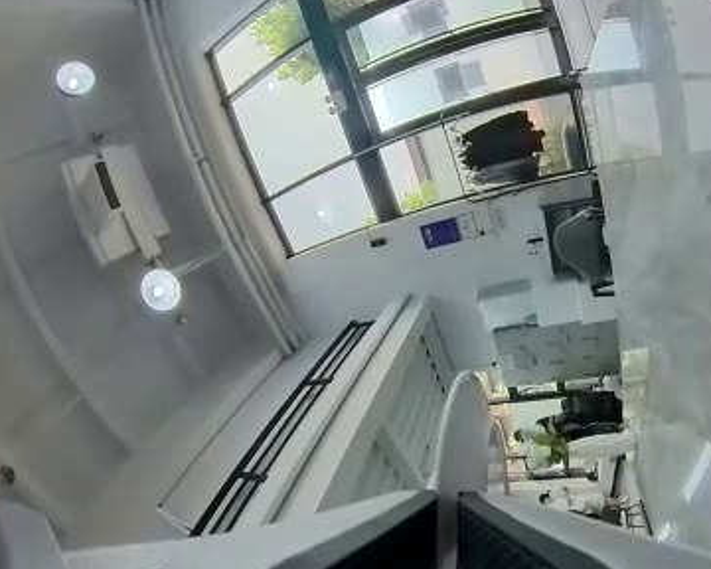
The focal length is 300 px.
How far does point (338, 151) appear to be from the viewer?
4054mm

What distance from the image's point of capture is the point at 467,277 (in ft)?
11.812

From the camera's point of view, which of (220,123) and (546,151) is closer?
(546,151)

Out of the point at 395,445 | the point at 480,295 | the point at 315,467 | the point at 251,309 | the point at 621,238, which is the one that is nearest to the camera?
the point at 621,238

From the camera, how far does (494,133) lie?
8.698 ft

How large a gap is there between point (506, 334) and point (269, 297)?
354.9 cm

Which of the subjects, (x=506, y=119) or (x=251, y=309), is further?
(x=251, y=309)

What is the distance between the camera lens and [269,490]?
1.757 metres

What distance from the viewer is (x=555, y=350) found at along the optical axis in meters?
2.942

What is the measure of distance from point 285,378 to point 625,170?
4398 millimetres

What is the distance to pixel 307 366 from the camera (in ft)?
14.095

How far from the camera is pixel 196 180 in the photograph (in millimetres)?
4340

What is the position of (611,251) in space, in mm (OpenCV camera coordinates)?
(708, -131, 659)

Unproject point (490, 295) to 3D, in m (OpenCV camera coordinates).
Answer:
(1.580, 0.089, 3.308)

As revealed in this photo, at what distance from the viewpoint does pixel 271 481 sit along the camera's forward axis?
184.0 cm

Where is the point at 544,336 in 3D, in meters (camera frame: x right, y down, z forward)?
(2.165, 0.552, 2.964)

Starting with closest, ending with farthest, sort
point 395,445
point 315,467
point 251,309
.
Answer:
point 315,467
point 395,445
point 251,309

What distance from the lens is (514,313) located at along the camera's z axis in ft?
10.297

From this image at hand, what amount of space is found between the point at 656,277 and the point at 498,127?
280.3 cm

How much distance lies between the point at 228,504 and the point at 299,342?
3087 mm

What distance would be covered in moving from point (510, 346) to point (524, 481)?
392.7 centimetres

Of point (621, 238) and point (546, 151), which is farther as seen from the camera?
point (546, 151)

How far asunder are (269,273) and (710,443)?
5217 mm
